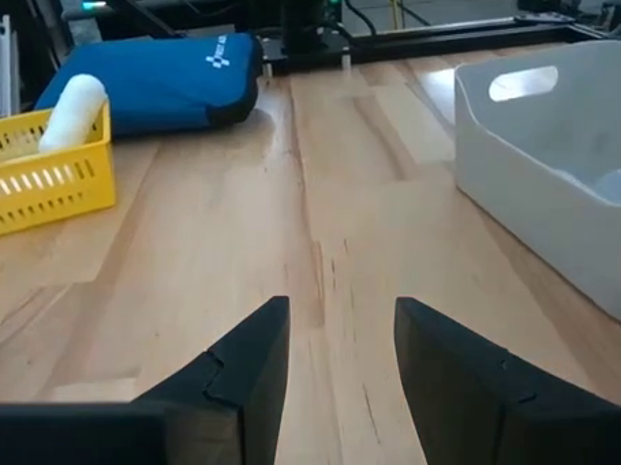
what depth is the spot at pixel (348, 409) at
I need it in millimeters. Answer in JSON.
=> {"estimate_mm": 190}
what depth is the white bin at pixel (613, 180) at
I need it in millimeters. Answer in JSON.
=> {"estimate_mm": 271}
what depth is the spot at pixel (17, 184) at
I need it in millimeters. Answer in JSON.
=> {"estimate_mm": 307}
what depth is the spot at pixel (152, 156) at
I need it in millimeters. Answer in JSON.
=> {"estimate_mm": 420}
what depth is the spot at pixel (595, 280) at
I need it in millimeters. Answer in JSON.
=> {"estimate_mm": 218}
